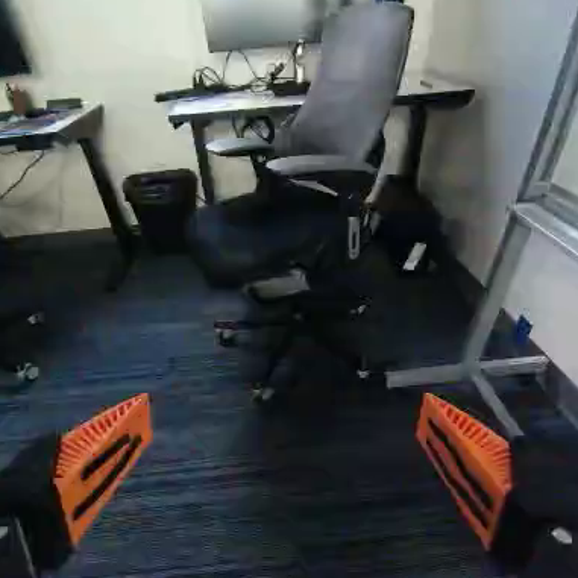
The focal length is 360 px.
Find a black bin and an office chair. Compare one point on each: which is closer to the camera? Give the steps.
Black bin: at (164, 208), depth: about 192.2 cm
Office chair: at (302, 202), depth: about 118.1 cm
Comparison: 118.1 < 192.2
Closer to the camera: office chair
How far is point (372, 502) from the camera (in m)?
0.962
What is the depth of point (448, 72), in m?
1.637
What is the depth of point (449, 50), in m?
1.608
